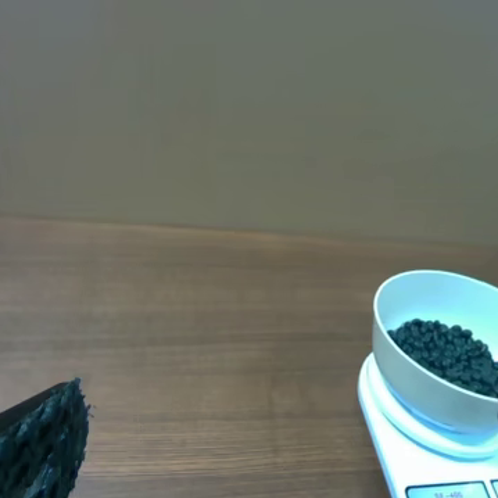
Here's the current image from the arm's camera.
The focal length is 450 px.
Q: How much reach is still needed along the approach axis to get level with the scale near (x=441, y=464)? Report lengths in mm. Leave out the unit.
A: 172
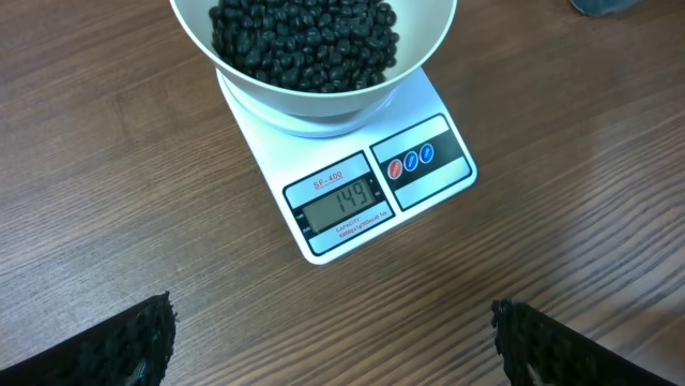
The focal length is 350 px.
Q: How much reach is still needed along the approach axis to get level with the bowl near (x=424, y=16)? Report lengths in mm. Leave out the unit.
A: 191
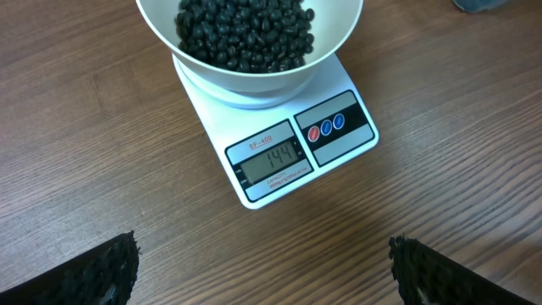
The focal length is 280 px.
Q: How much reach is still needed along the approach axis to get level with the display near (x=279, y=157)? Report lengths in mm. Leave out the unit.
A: 156
